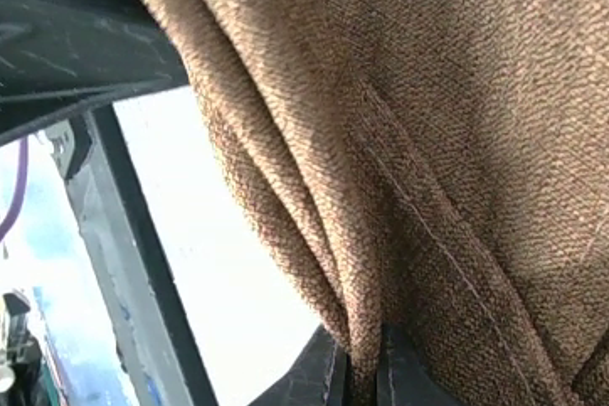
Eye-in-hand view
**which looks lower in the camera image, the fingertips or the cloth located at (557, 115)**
the fingertips

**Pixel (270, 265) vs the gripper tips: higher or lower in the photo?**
higher

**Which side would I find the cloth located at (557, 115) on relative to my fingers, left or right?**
right

